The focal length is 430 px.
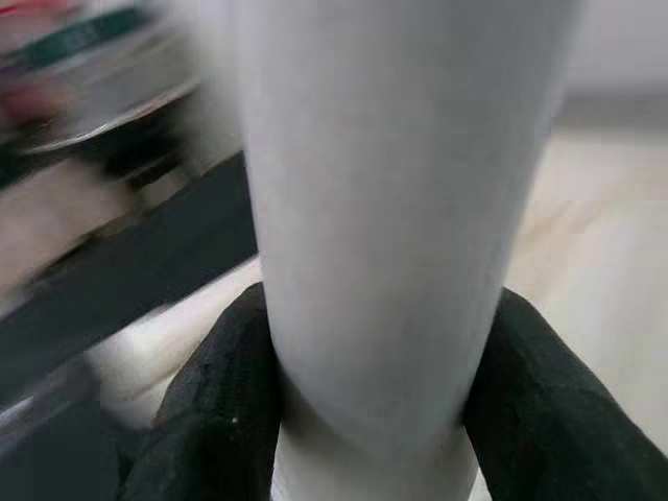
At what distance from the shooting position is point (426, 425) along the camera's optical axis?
6.7 cm

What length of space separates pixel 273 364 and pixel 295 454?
0.060 feet

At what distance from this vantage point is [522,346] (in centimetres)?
6.5

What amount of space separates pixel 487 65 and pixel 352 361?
4.2cm

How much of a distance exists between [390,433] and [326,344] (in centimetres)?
1.9

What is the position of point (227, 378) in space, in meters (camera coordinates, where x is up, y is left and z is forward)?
(-0.019, 0.016, 0.062)

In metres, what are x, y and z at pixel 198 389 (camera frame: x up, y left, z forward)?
(-0.020, 0.020, 0.061)

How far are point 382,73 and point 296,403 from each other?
0.052m

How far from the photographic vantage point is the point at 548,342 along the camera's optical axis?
0.065 meters

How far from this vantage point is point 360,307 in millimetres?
56

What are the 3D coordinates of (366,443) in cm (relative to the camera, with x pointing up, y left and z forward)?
(-3.1, -0.5, 6.8)

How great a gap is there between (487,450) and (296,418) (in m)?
0.032

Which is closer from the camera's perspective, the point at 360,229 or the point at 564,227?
the point at 360,229

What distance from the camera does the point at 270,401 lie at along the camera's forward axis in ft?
0.232

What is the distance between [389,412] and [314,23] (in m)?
0.055

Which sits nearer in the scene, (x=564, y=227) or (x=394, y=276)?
(x=394, y=276)

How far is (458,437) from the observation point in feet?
0.246

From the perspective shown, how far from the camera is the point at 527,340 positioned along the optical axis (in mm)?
65

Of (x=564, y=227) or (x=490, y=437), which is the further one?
(x=564, y=227)

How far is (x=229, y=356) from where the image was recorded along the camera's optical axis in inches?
2.57

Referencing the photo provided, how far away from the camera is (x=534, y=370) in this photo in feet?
0.202
